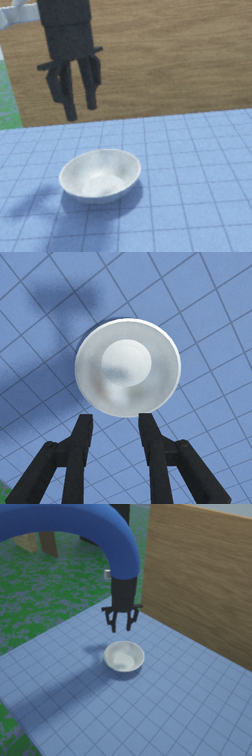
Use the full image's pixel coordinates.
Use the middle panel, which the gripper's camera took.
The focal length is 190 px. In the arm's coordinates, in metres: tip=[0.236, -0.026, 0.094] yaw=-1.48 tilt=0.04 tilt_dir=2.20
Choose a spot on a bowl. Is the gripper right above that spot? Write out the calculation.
Bowl: at (128, 367)
Going straight down, the gripper lands at: (118, 361)
Error right in the picture ≈ 0.013 m
Error up in the picture ≈ -0.009 m
Picture right, in the arm's axes = (cos(yaw), sin(yaw)) = (cos(-1.48), sin(-1.48)) = (0.091, -0.996)
Picture up, in the arm's axes = (-sin(yaw), cos(yaw)) = (0.996, 0.091)
Move = error right × picture right + error up × picture up = 0.013 × (0.091, -0.996) + (-0.009) × (0.996, 0.091) = (-0.008, -0.014) m
Target = tip + move = (0.236, -0.026) + (-0.008, -0.014) = (0.228, -0.040) m
Distance to move = √((-0.008)² + (-0.014)²) = 0.016 m
Lined up (within 0.02 m)? 0.016 < 0.02, so yes
